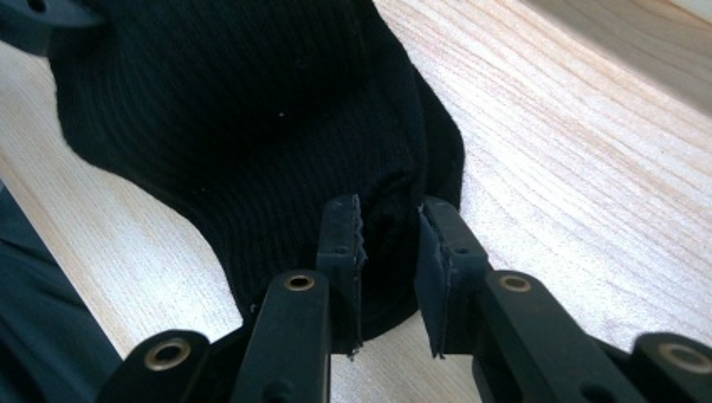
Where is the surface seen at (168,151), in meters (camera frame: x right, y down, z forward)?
(-0.051, -0.014, 0.099)

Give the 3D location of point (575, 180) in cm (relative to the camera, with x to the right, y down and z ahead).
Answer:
(7.1, -0.7, 11.7)

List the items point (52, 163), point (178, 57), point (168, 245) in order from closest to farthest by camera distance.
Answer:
point (178, 57), point (168, 245), point (52, 163)

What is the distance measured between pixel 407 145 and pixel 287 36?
0.042 meters

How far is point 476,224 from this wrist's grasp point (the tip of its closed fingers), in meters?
0.033

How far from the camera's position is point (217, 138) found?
0.102 m

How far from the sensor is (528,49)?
0.417ft

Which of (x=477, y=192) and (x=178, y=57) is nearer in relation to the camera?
(x=178, y=57)

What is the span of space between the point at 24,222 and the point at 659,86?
32.8cm

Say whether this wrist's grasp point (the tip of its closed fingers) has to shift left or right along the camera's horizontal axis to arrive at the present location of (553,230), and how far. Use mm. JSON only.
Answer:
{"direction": "right", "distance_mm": 55}

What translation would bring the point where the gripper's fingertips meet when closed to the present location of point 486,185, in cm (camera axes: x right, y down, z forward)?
(3.6, -1.4, 1.1)

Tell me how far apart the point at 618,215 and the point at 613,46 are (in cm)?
5.7

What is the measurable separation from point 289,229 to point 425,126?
51mm

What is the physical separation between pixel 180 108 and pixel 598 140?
0.126 metres

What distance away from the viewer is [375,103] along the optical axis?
0.345 feet

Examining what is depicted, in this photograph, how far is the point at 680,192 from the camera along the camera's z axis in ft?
0.360

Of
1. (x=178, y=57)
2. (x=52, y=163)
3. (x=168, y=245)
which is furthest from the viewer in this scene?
(x=52, y=163)

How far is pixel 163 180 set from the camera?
10.7 centimetres

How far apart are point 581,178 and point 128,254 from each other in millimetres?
173

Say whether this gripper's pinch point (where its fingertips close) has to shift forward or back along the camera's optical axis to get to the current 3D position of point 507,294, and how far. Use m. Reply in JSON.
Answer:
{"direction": "back", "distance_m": 0.049}

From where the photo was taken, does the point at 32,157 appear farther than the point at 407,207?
Yes

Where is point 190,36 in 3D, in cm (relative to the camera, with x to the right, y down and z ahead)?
(-3.8, -3.9, 8.5)

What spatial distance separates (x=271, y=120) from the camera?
10.7cm

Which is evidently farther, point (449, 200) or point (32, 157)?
point (32, 157)

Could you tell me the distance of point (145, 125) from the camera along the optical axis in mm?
93

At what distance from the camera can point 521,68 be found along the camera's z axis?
127 millimetres

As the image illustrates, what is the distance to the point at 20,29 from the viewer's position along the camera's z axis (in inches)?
3.06
